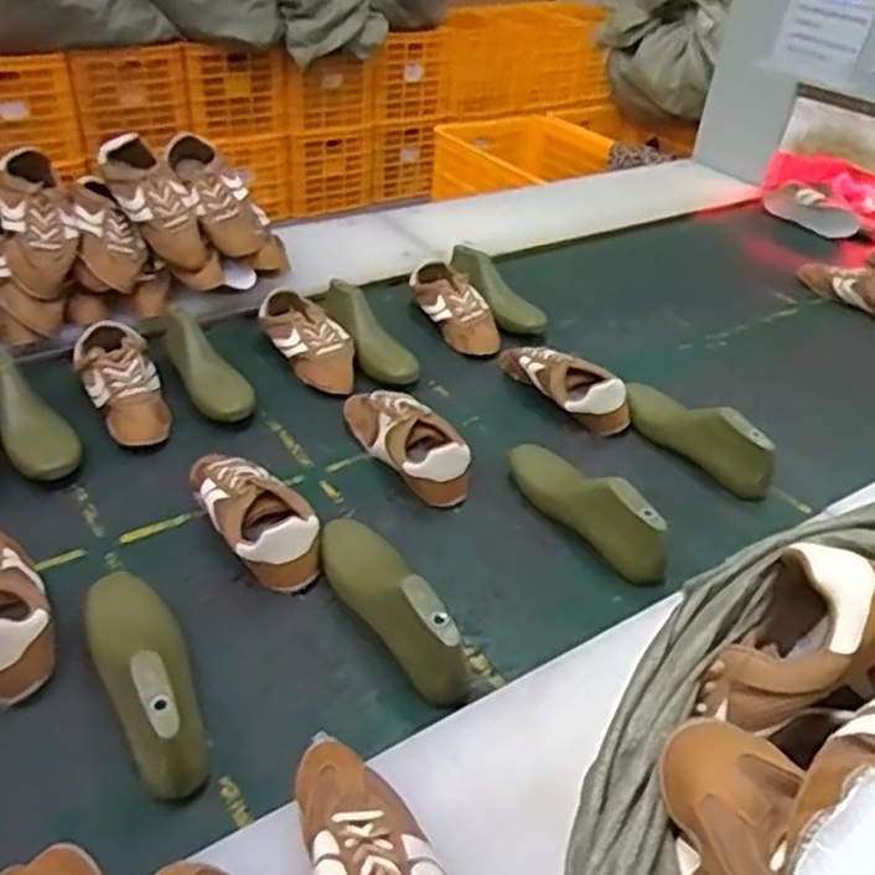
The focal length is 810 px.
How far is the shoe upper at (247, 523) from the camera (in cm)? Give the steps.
Edge pixels: (203, 456), (315, 580)
Physical size ≈ 19.6 cm
Apparent size = √((315 - 203)² + (580 - 456)²) = 167 px
Depth = focal length × physical size / apparent size = 810 × 19.6 / 167 = 95.1 cm
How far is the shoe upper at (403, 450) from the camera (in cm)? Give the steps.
Edge pixels: (349, 396), (465, 500)
Physical size ≈ 21.2 cm
Apparent size = √((465 - 349)² + (500 - 396)²) = 156 px
Depth = focal length × physical size / apparent size = 810 × 21.2 / 156 = 110.1 cm
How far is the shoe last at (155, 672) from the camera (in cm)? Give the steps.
Edge pixels: (105, 574), (196, 793)
Physical size ≈ 22.1 cm
Apparent size = √((196 - 105)² + (793 - 574)²) = 237 px
Depth = focal length × physical size / apparent size = 810 × 22.1 / 237 = 75.5 cm
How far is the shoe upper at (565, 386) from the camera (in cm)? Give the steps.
Edge pixels: (507, 349), (625, 430)
Physical size ≈ 22.0 cm
Apparent size = √((625 - 507)² + (430 - 349)²) = 143 px
Depth = focal length × physical size / apparent size = 810 × 22.0 / 143 = 124.6 cm
